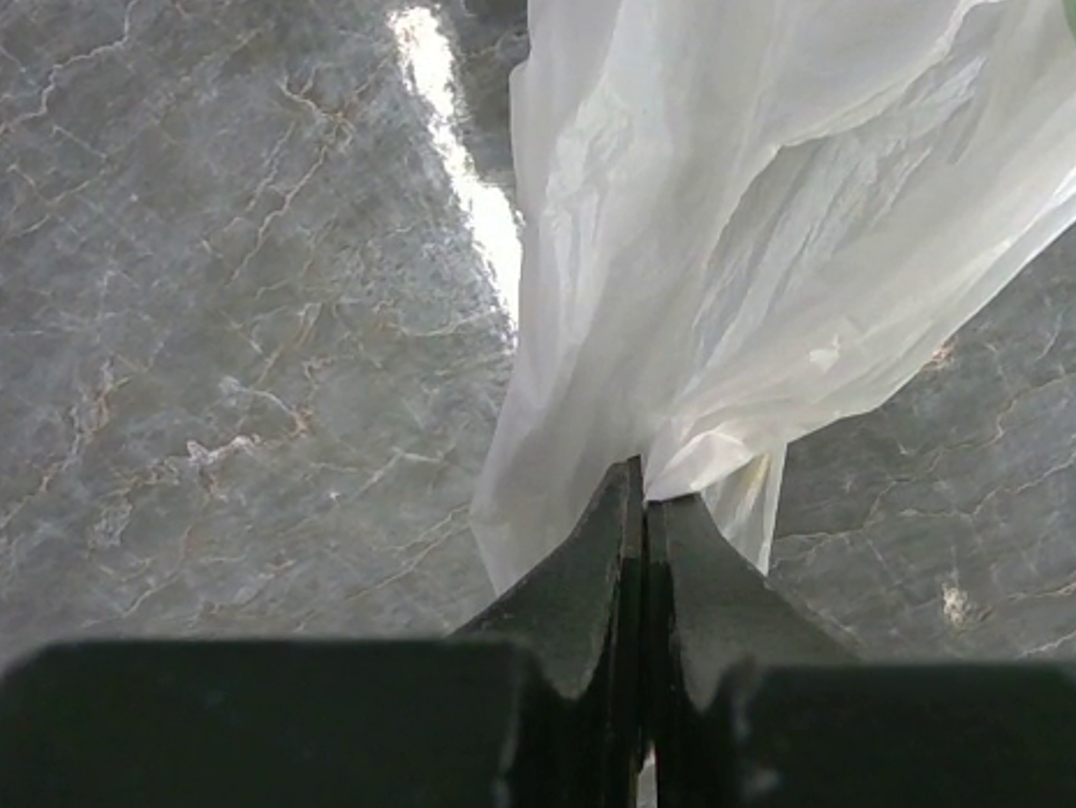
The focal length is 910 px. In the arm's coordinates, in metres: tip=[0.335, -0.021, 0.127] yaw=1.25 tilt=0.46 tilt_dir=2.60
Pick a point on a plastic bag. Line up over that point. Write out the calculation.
Plastic bag: pixel (838, 72)
Going straight down, the gripper lands at: (608, 254)
Offset right in the picture ≈ 0.031 m
Offset up in the picture ≈ 0.061 m
Picture right, in the arm's axes = (cos(yaw), sin(yaw)) = (cos(1.25), sin(1.25)) = (0.315, 0.949)
Picture up, in the arm's axes = (-sin(yaw), cos(yaw)) = (-0.949, 0.315)
Move = offset right × picture right + offset up × picture up = 0.031 × (0.315, 0.949) + 0.061 × (-0.949, 0.315) = (-0.048, 0.049) m
Target = tip + move = (0.335, -0.021) + (-0.048, 0.049) = (0.287, 0.028) m
Distance to move = √((-0.048)² + 0.049²) = 0.069 m
Lined up already (within 0.02 m)? 0.069 ≥ 0.02, so no
